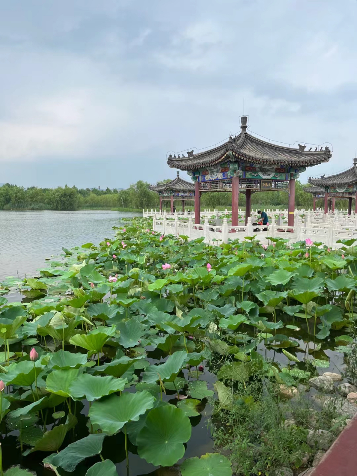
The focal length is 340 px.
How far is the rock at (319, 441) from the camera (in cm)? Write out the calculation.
Opposite edges: (306, 439), (334, 439)
Real span ≈ 16.5 cm
Apparent span = 334 - 306 = 28 px
Depth = focal length · real span / apparent span = 340 · 16.5 / 28 = 200.4 cm
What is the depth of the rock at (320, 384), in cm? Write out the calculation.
Opposite edges: (309, 380), (334, 386)
Real span ≈ 21.1 cm
Apparent span = √((334 - 309)² + (386 - 380)²) = 26 px
Depth = focal length · real span / apparent span = 340 · 21.1 / 26 = 275.9 cm
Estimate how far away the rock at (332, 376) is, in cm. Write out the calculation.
Opposite edges: (322, 373), (341, 379)
Real span ≈ 17.0 cm
Apparent span = √((341 - 322)² + (379 - 373)²) = 20 px
Depth = focal length · real span / apparent span = 340 · 17.0 / 20 = 289.0 cm
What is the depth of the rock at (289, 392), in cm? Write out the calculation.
Opposite edges: (279, 391), (298, 391)
Real span ≈ 14.5 cm
Apparent span = 298 - 279 = 19 px
Depth = focal length · real span / apparent span = 340 · 14.5 / 19 = 259.5 cm
